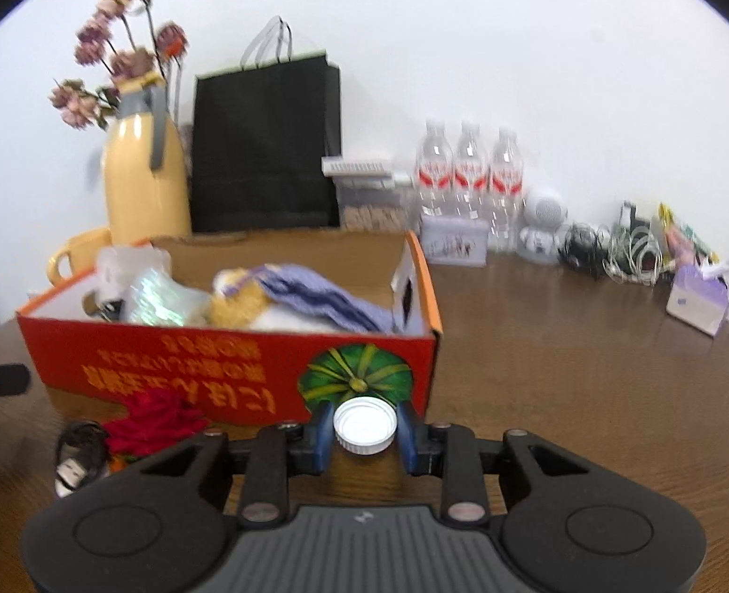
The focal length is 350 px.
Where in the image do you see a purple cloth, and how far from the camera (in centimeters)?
(316,298), 20.2 centimeters

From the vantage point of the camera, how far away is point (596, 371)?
0.827ft

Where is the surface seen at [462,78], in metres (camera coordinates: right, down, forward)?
(0.174, -0.397, 0.526)

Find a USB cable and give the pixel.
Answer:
[78, 453]

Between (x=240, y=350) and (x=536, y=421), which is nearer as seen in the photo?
(x=240, y=350)

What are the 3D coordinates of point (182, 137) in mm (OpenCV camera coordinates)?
(-332, -299, 535)

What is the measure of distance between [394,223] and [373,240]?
0.154 metres

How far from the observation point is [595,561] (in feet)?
0.109

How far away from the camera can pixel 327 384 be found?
17.4 cm

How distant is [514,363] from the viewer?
0.268m

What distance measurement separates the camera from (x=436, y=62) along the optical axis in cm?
52.0

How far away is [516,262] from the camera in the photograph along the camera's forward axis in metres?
0.548

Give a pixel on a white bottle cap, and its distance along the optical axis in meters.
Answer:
[365,428], 0.122 meters

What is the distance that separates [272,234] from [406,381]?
267 mm

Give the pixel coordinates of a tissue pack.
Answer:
[699, 302]

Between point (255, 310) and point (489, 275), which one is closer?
point (255, 310)

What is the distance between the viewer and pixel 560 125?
52.7cm

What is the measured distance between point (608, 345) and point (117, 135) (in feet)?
2.282

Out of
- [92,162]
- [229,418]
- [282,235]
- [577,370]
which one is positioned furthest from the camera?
[92,162]

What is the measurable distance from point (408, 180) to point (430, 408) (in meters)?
0.359

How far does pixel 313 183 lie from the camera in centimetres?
52.2
